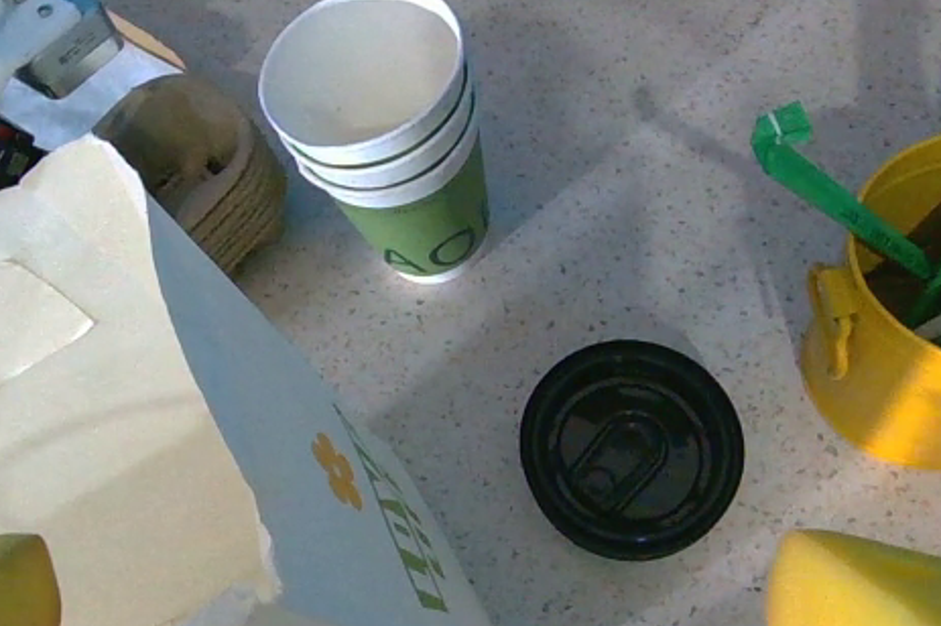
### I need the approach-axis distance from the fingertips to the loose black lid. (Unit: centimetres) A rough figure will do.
21 cm

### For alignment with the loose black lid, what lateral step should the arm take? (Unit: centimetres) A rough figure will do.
10 cm right

